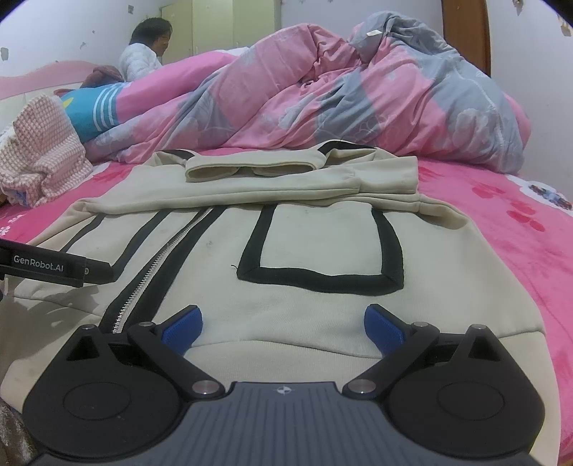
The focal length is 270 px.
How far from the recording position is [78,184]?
47.7 cm

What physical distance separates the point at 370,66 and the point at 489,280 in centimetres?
58.2

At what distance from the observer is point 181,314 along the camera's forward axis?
109mm

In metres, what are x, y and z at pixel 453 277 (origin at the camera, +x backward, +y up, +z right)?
(-0.153, -0.021, 0.114)

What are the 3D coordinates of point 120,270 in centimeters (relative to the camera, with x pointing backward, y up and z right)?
(-18.1, -1.9, -12.9)

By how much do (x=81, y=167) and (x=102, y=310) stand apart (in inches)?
24.36

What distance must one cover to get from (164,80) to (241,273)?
26.34 inches

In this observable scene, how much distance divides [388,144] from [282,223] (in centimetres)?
38.2

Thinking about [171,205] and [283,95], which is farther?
[283,95]

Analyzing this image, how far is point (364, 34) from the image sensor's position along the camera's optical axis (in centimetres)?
48.8

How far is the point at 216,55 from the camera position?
23.83 inches

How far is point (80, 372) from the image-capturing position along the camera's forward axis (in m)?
0.05

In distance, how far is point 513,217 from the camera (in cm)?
27.3

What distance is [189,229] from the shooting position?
225 millimetres

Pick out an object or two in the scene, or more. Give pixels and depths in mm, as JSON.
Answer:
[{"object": "person", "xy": [147, 50], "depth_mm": 815}]

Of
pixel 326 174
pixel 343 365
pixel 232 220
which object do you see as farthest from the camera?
pixel 326 174

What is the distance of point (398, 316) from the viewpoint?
0.14m

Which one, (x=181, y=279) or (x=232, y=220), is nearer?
(x=181, y=279)
